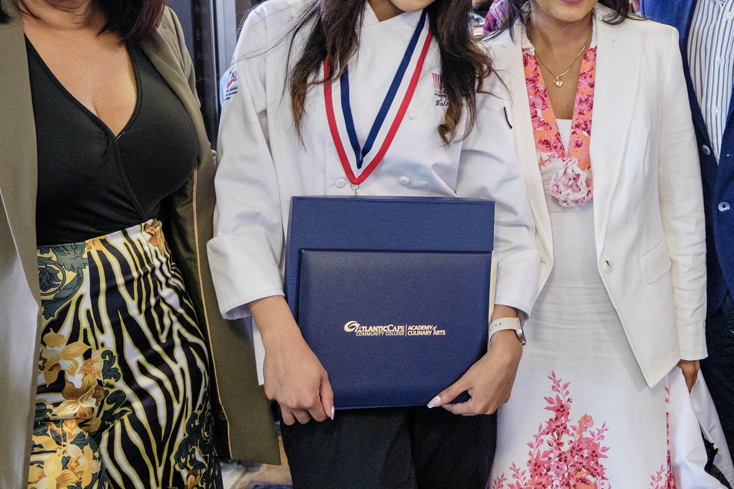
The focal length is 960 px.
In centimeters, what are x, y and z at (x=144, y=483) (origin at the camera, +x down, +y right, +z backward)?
(40, -37, -167)

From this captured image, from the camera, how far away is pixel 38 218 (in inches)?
61.1

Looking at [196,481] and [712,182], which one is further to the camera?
[712,182]

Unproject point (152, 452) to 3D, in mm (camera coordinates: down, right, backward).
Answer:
(349, -357, -1676)

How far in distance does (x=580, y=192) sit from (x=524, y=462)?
1.86 ft

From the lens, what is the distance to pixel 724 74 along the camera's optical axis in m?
2.10

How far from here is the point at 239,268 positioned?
168 cm

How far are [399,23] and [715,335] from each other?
1.06 meters

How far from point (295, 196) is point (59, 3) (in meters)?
0.51

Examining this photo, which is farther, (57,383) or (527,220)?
(527,220)

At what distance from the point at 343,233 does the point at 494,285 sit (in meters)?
0.37

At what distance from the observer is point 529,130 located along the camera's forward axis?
6.27 feet

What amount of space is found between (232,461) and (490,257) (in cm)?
140

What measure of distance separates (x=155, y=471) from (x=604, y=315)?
0.91m

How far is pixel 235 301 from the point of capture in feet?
5.49

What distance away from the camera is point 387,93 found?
1746 mm

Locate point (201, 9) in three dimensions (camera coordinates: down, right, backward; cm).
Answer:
(-74, -51, -307)

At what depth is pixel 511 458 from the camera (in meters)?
1.98

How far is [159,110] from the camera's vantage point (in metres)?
1.71

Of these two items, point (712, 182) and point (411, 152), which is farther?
point (712, 182)

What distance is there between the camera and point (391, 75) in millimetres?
1756
